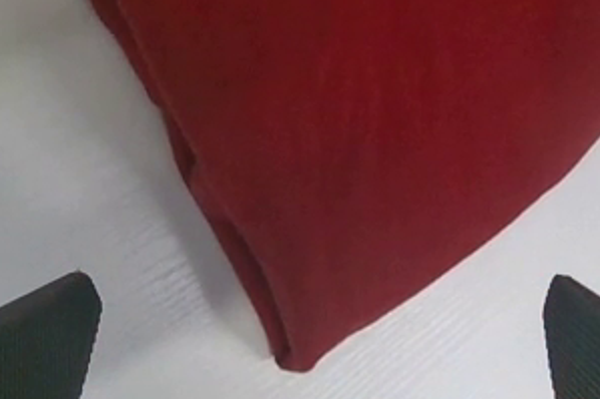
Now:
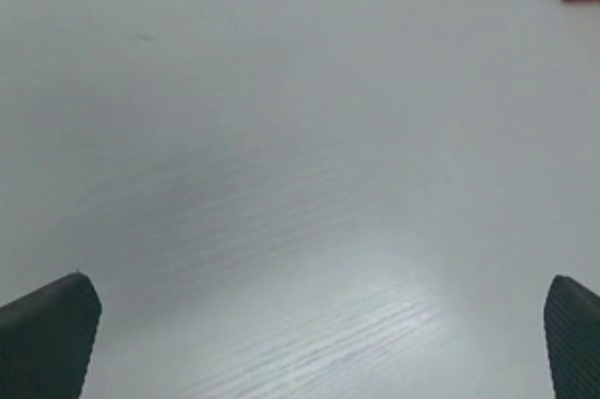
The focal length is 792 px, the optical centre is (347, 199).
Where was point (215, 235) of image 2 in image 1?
hidden
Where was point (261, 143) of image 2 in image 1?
hidden
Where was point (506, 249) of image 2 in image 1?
hidden
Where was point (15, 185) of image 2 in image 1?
out of view
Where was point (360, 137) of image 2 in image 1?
hidden
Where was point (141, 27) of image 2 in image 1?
out of view
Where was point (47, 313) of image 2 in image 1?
on the gripper
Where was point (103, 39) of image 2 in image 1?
out of view
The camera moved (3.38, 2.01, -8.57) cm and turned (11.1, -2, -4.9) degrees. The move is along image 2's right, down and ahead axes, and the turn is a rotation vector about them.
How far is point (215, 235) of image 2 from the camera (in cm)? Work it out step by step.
Match in image 1: hidden, so can't triangulate
Depth ≈ 32.4 cm
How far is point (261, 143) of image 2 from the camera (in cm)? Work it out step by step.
Match in image 1: hidden, so can't triangulate
Depth ≈ 33.3 cm
